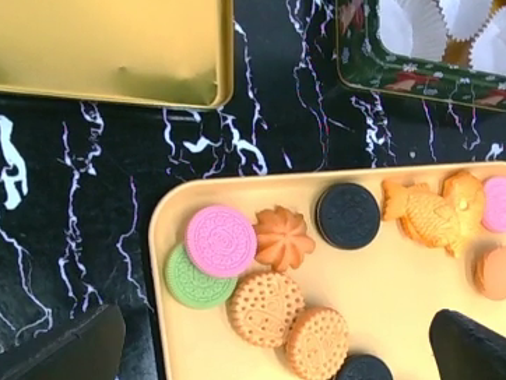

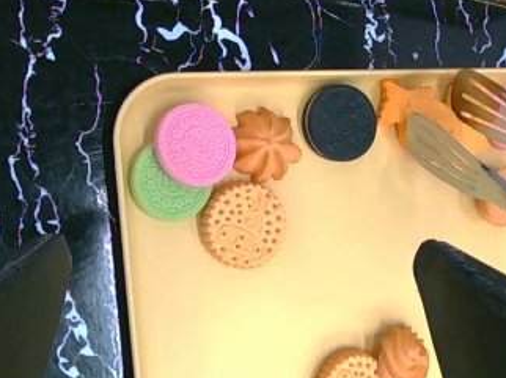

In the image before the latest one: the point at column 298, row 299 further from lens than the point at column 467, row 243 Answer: No.
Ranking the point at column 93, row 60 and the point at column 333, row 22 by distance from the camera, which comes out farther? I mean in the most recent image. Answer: The point at column 333, row 22.
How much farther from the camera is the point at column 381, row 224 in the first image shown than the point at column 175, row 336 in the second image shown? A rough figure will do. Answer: 2 in.
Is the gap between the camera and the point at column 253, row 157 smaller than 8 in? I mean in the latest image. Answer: No.
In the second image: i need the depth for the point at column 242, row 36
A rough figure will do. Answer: 14 in.
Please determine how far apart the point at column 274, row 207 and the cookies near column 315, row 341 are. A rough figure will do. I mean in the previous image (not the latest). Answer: 4 in.
